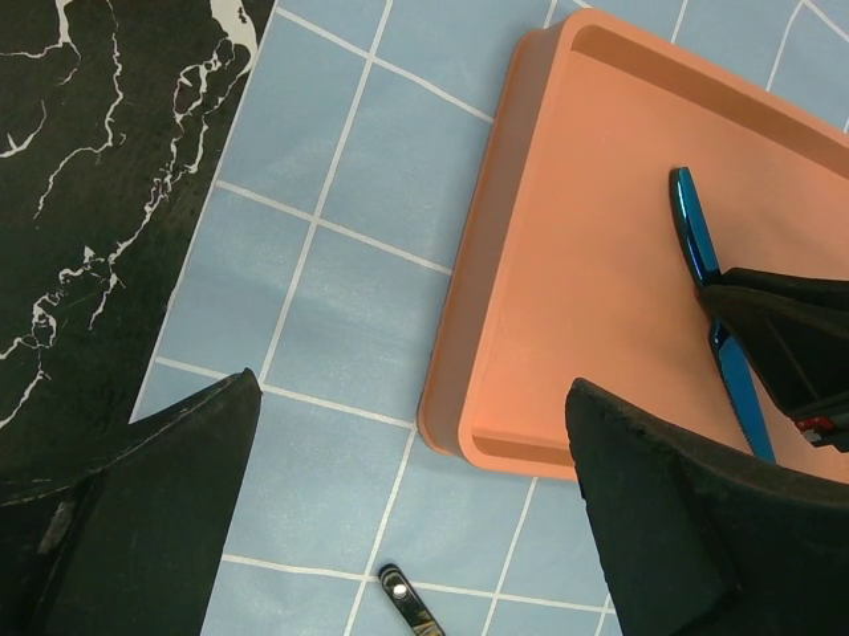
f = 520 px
Relative to the hand, does the rectangular orange tray at (x=573, y=285) fall on the left or right?
a. left b. right
b.
Relative to the hand, does the shiny blue knife at (x=691, y=225) fall on the left or right?
a. left b. right
b.
